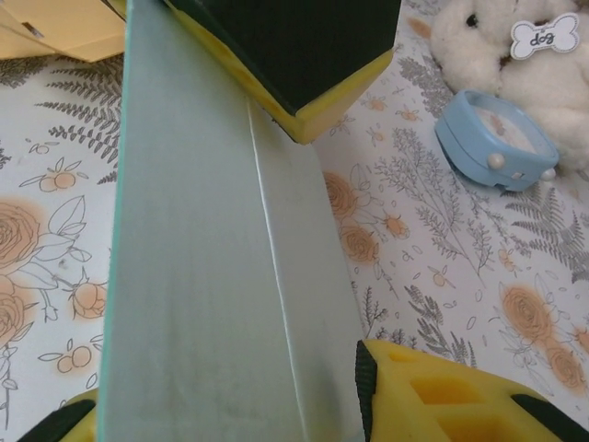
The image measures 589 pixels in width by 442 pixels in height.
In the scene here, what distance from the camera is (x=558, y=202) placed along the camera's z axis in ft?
1.176

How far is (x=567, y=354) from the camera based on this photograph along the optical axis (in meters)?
0.260

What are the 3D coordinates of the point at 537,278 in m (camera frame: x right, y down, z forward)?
(0.196, 0.047, 0.290)

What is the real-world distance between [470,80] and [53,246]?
15.31 inches

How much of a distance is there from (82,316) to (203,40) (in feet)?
0.476

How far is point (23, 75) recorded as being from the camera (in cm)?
22.4

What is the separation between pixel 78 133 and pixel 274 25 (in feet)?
0.627

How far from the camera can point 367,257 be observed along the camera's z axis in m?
0.243

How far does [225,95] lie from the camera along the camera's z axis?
0.333 feet

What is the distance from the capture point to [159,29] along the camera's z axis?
0.262ft

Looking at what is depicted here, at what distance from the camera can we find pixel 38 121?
0.212 m

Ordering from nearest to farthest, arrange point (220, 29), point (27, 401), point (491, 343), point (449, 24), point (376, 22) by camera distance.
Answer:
point (220, 29) → point (376, 22) → point (27, 401) → point (491, 343) → point (449, 24)

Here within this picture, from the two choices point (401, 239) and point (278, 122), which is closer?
point (278, 122)

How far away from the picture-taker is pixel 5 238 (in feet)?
0.572

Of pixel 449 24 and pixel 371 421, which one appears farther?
pixel 449 24

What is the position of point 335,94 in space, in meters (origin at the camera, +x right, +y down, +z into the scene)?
(0.010, -0.034, 0.096)
